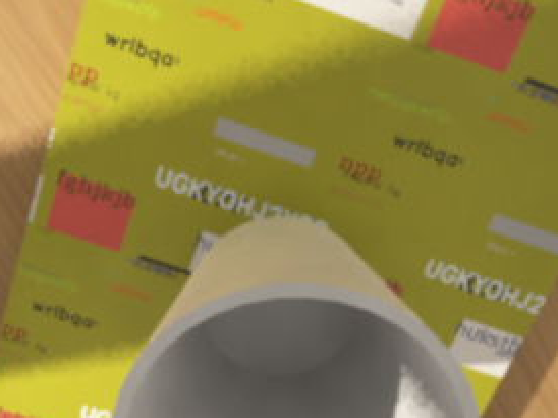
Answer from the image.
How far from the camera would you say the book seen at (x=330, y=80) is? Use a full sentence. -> The z-distance from the camera to the book seen at (x=330, y=80) is 20.9 centimetres.
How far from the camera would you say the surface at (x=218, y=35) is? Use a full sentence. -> The z-distance from the camera to the surface at (x=218, y=35) is 20.5 centimetres.
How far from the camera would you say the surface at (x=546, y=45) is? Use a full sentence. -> The z-distance from the camera to the surface at (x=546, y=45) is 20.9 centimetres.
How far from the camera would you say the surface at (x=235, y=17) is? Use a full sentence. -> The z-distance from the camera to the surface at (x=235, y=17) is 20.3 centimetres.
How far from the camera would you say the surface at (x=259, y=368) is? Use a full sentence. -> The z-distance from the camera to the surface at (x=259, y=368) is 23.0 centimetres.
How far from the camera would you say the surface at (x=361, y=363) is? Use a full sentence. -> The z-distance from the camera to the surface at (x=361, y=363) is 21.5 centimetres.
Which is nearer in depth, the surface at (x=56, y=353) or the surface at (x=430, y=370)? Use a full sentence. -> Of the two, the surface at (x=56, y=353) and the surface at (x=430, y=370), the one nearest the camera is the surface at (x=430, y=370).
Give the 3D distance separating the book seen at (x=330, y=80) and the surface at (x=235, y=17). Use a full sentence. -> The vector from the book seen at (x=330, y=80) to the surface at (x=235, y=17) has a length of 3.2 centimetres.
